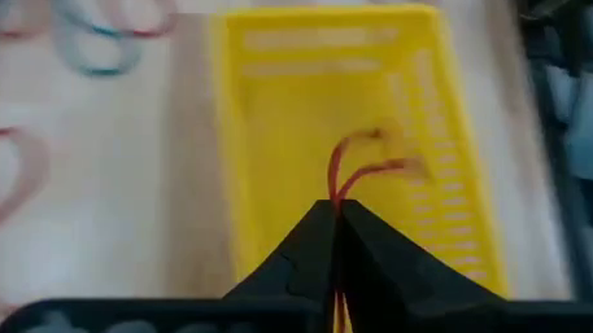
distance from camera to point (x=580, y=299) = 0.248 metres
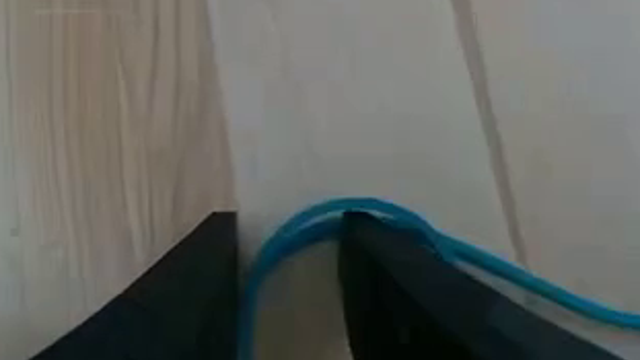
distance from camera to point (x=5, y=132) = 0.107 metres
